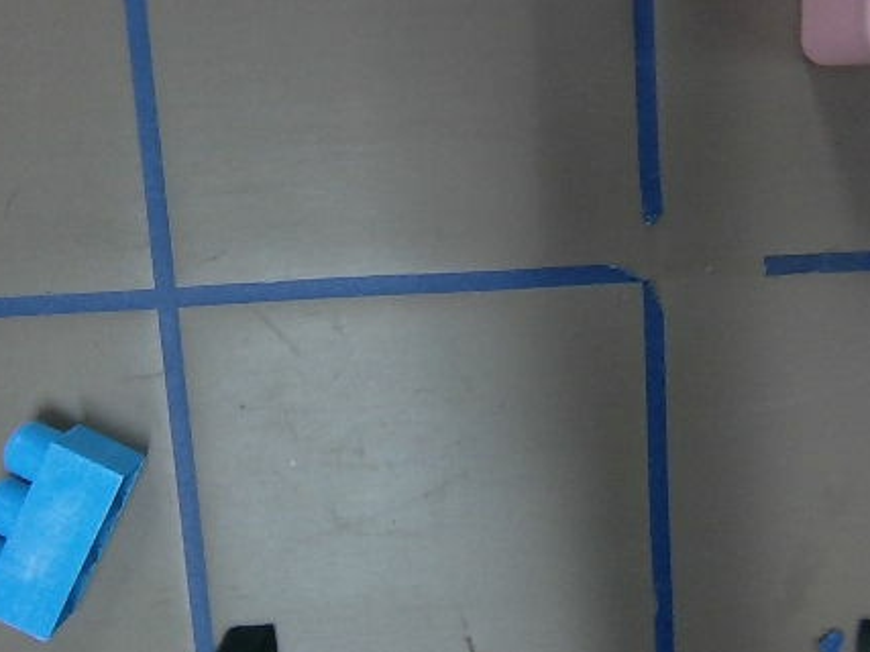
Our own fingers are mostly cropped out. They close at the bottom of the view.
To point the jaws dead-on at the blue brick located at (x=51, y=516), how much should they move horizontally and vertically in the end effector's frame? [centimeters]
22.7 left, 8.0 down
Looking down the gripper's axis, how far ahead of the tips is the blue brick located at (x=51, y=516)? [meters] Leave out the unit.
0.281
